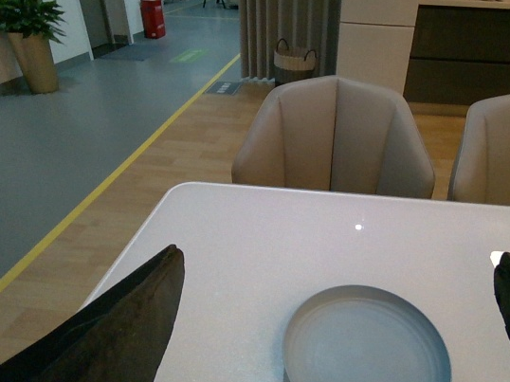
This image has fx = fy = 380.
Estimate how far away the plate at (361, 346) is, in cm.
45.8
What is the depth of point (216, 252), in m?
0.64
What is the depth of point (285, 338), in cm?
46.3
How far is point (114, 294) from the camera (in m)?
0.08
